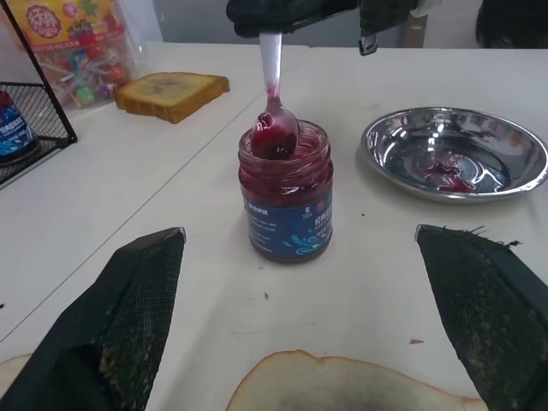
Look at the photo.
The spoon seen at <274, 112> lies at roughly 0.186 m from the camera.
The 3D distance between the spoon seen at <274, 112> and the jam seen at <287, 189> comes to 0.043 m.
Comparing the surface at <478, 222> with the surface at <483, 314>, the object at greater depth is the surface at <478, 222>.
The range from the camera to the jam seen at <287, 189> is 0.183 m.
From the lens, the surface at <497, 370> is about 0.067 m away.
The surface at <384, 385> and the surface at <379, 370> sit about 0.007 m from each other.
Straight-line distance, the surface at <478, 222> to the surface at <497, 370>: 0.202 m.
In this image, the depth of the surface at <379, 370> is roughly 0.159 m.
